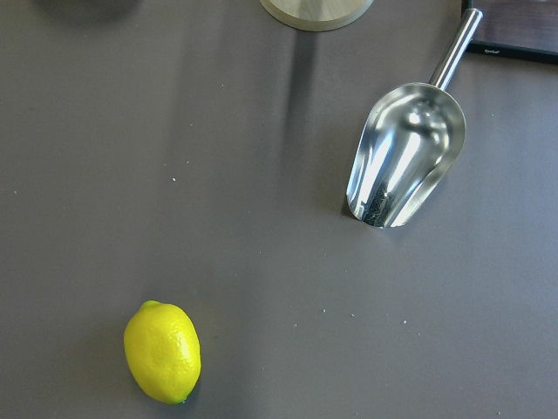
The distance between the camera and the spot at pixel (162, 82) comes out to 45.2 centimeters.
The spot at pixel (53, 361) sits 39.3 centimeters from the camera.
The estimated depth of the spot at pixel (304, 144) from the camera is 44.1 centimeters.
Seen from the camera, the spot at pixel (53, 253) lies at a depth of 41.3 centimeters.
The spot at pixel (409, 159) sits 41.6 centimeters from the camera.
